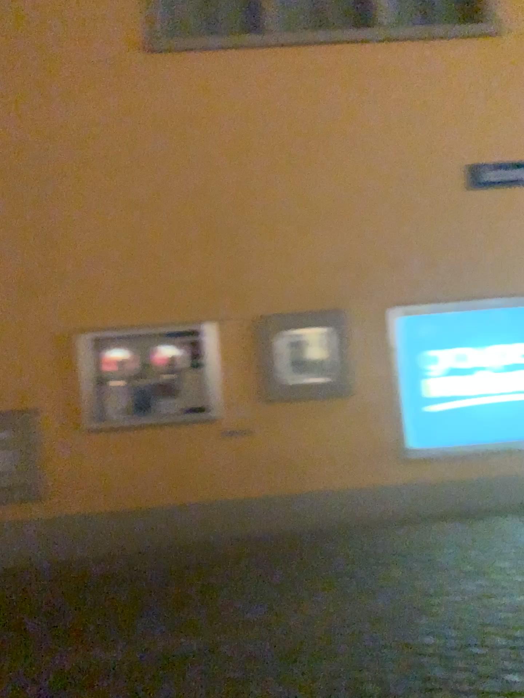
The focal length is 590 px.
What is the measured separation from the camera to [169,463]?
15.7 feet

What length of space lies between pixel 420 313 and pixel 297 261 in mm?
1112

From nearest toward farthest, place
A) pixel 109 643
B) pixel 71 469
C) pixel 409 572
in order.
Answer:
1. pixel 109 643
2. pixel 409 572
3. pixel 71 469

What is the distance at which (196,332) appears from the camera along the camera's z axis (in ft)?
15.7

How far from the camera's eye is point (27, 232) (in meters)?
4.72

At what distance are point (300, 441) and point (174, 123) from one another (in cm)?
282

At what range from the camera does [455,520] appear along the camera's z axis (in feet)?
15.0

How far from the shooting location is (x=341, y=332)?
192 inches

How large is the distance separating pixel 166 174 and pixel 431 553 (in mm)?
3492

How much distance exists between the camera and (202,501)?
15.8 ft

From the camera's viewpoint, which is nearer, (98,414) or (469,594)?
(469,594)

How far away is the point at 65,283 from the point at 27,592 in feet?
7.50

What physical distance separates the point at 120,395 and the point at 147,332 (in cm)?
55

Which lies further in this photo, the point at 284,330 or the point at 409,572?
the point at 284,330

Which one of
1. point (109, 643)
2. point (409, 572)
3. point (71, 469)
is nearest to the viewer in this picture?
point (109, 643)

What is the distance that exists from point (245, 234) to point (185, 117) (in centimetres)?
108

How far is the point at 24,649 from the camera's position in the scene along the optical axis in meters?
3.33

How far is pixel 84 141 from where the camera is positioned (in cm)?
482

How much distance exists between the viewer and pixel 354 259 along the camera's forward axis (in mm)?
4902

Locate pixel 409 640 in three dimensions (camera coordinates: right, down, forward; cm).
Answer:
(75, 152, 299)

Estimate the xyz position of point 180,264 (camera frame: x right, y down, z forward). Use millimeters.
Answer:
(-656, -626, 4805)

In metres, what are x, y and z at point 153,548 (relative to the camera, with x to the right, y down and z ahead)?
(-0.84, 1.61, 4.61)

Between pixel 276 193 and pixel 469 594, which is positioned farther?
pixel 276 193
